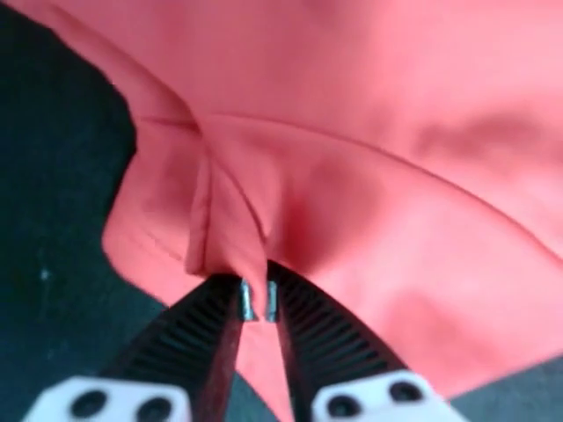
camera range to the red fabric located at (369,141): 0.12 meters.
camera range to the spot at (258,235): 0.12 meters.
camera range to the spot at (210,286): 0.11 meters.
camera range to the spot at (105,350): 0.15 meters.
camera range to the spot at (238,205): 0.12 meters.
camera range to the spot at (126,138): 0.12 meters.
